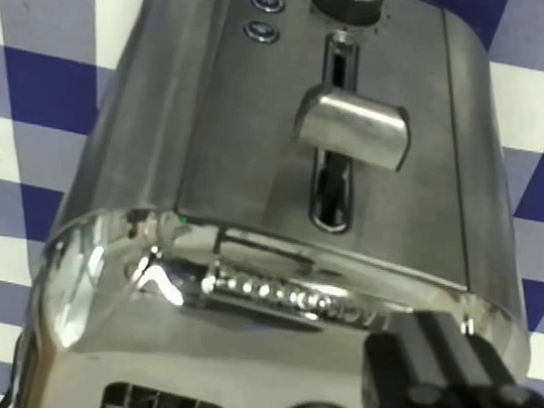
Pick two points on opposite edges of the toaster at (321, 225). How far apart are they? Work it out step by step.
True span ~ 14.4 cm
Endpoints: (41, 265), (508, 200)
Span in the image = sqrt((508 - 41)**2 + (265 - 200)**2) = 472 px
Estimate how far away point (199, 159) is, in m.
0.20
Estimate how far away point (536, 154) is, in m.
0.36
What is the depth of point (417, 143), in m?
0.23
